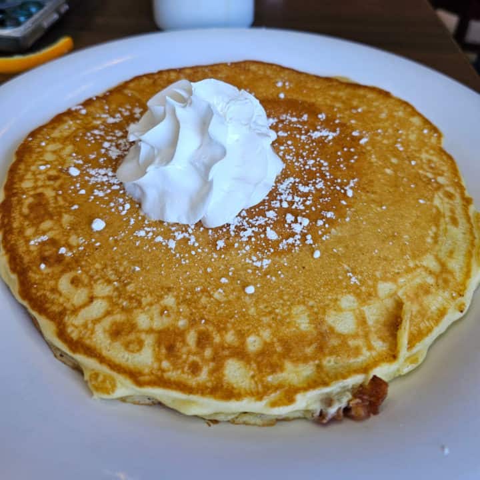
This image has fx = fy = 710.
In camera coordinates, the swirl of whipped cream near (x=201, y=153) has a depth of 26 centimetres.
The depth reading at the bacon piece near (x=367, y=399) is 23 centimetres.
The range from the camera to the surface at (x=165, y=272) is 25 centimetres.
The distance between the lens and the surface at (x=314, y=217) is 27 centimetres.
